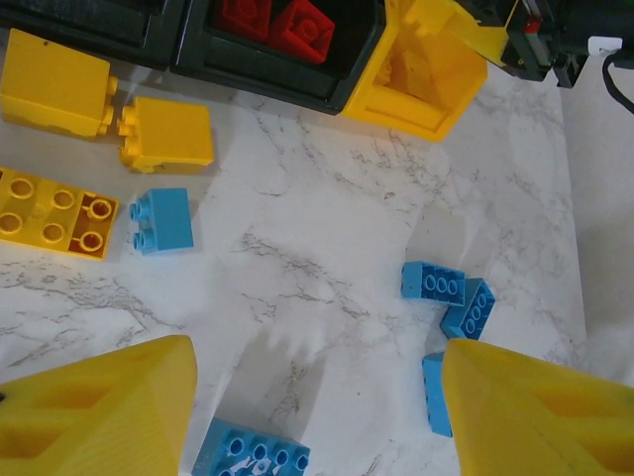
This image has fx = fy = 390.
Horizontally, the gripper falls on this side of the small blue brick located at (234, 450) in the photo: right
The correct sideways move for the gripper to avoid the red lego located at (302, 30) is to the right.
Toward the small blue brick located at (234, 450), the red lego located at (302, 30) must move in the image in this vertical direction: down.
